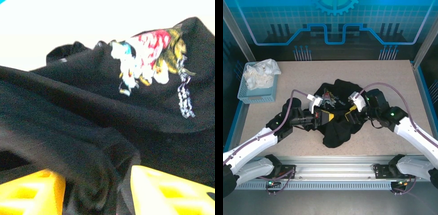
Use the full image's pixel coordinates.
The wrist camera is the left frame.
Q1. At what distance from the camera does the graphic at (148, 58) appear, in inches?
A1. 10.8 in.

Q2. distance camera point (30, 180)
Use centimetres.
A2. 7.1 cm.

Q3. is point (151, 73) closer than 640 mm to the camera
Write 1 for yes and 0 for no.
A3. 1

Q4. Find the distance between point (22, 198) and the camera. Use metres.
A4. 0.071 m.

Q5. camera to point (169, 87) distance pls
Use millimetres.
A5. 274 mm.

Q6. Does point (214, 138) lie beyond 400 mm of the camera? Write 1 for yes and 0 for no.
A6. 0

